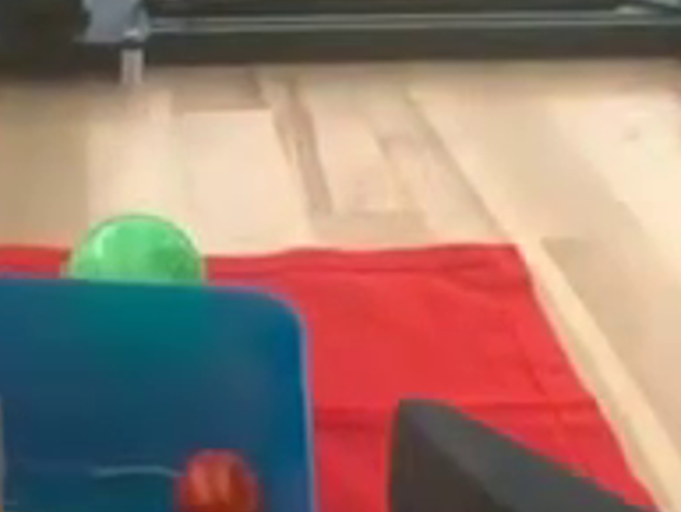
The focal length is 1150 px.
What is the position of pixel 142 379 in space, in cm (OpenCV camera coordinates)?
(-6.0, 3.7, 34.1)

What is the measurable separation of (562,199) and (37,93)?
0.870ft

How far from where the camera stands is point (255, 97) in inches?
23.78

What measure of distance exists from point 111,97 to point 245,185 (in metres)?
0.11

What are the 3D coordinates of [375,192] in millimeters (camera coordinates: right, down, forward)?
(13, -28, 530)

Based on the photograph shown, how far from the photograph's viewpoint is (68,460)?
35.1 cm

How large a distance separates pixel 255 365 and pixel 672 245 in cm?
24.0

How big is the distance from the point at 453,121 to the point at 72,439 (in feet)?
1.02

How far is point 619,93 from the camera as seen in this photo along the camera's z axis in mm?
648

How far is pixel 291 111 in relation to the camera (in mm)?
595

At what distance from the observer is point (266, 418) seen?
13.31 inches

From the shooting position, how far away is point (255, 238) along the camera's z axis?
19.18 inches

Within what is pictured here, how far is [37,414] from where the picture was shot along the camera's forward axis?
344mm

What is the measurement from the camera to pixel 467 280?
0.47 m

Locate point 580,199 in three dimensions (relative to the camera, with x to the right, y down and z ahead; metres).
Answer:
(0.101, -0.025, 0.540)

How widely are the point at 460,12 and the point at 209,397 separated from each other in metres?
0.41

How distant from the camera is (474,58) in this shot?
2.198ft
